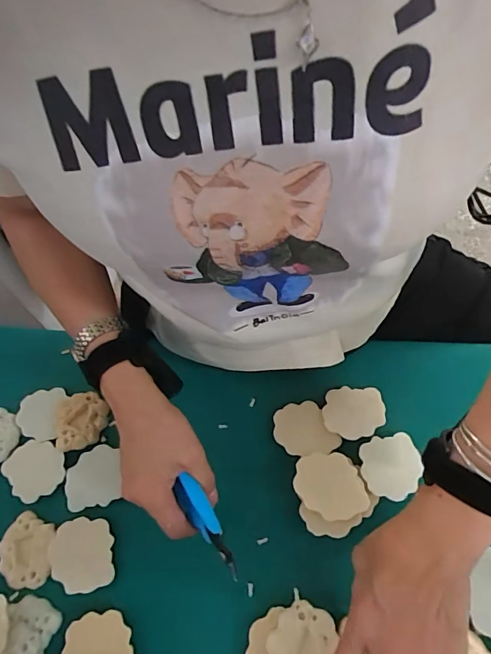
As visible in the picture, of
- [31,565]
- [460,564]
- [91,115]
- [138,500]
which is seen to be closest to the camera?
[91,115]

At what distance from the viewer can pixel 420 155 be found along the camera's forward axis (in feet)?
0.57

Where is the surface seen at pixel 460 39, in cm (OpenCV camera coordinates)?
(7.6, -10.1, 14.8)

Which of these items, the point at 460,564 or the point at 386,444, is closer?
the point at 460,564

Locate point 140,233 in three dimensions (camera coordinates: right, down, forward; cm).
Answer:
(-5.2, -4.7, 21.1)

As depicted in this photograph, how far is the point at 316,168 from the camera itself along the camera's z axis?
7.14 inches

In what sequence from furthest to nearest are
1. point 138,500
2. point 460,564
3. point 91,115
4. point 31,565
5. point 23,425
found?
point 23,425, point 31,565, point 138,500, point 460,564, point 91,115

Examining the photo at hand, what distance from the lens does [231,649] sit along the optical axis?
1.162 feet

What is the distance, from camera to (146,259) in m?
0.23

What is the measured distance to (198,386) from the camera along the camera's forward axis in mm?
456

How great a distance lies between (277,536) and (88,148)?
358 millimetres

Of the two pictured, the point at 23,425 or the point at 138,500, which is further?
the point at 23,425

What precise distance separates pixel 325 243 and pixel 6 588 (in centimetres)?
41.3

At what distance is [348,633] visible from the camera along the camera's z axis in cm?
29.0

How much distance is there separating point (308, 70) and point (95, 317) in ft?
0.91

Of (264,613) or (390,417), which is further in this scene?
(390,417)

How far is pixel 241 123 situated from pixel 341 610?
37.1cm

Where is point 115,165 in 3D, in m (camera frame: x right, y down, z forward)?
(-0.060, -0.074, 0.193)

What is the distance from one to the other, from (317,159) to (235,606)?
1.224 ft

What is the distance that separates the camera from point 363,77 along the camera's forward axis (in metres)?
0.16

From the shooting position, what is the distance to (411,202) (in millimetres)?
186

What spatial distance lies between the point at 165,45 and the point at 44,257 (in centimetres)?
24.1

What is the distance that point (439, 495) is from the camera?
0.28 meters
